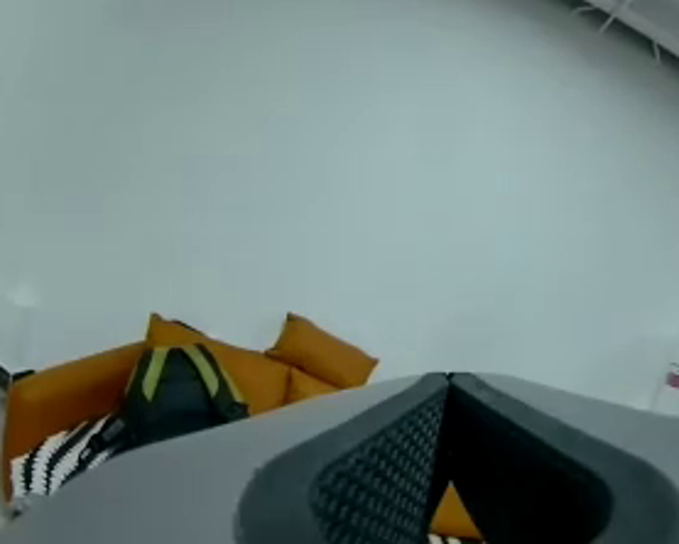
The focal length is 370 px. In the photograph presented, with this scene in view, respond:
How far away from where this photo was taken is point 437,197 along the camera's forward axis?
132.7 centimetres

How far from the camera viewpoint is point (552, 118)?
4.143 ft

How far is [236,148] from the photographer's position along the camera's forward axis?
136.4 centimetres

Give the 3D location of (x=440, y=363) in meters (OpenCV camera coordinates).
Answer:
(0.362, 0.356, 1.371)

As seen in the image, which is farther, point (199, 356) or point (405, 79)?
point (405, 79)

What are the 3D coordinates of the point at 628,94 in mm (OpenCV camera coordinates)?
(1307, -798, 1213)

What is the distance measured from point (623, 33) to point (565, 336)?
152.3 cm

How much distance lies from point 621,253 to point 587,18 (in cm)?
115.9

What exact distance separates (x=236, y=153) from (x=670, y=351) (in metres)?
2.075

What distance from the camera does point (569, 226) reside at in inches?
50.90

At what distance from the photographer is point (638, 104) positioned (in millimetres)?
1211

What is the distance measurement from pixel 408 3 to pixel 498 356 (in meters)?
1.509

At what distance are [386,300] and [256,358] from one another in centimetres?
49.5

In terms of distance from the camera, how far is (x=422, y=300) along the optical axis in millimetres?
1359

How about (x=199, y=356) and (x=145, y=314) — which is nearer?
(x=199, y=356)

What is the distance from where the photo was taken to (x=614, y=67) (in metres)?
1.207

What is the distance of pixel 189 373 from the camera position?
1.059 meters

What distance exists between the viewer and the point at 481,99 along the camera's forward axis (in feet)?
4.205

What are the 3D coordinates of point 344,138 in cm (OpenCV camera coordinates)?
(0.3, -49.2, 133.4)

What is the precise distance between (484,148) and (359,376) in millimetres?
982
